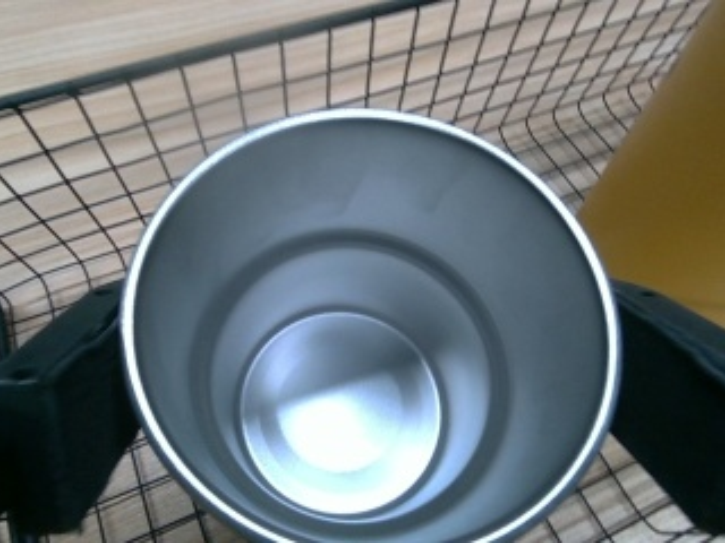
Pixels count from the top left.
Of the surface at column 583, row 369 and the surface at column 664, row 62, nearest the camera position is the surface at column 583, row 369.
The surface at column 7, row 139 lies at roughly 187 mm from the camera.
The surface at column 420, row 35 is at a depth of 237 mm.
The surface at column 635, row 252 appears at a camera distance of 145 mm.
Taking depth into account, the surface at column 7, row 139 and the surface at column 563, row 109 are 234 mm apart.
